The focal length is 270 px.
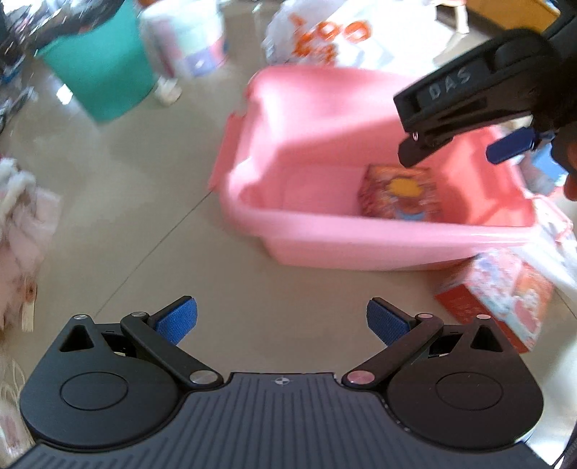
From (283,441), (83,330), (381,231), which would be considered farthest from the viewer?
(381,231)

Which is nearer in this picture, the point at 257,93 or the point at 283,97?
the point at 257,93

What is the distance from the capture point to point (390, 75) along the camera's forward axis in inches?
9.13

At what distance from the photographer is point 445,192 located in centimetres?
31.2

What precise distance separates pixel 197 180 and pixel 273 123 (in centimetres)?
15.7

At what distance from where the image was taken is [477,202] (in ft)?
0.80

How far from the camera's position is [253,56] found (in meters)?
0.52

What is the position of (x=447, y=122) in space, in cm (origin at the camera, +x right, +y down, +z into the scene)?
(9.8, -6.7, 12.7)

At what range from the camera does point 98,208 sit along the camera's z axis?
0.38 m

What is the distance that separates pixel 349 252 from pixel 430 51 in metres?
0.38

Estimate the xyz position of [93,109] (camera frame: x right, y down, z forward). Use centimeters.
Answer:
(-41.7, -27.8, 43.6)

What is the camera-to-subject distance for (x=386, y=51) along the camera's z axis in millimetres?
312

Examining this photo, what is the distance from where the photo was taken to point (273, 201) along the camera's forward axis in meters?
0.29

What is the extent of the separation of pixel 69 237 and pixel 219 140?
317mm

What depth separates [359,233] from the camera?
165 millimetres

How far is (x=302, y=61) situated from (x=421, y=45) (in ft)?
0.65

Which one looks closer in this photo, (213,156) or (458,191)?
(458,191)
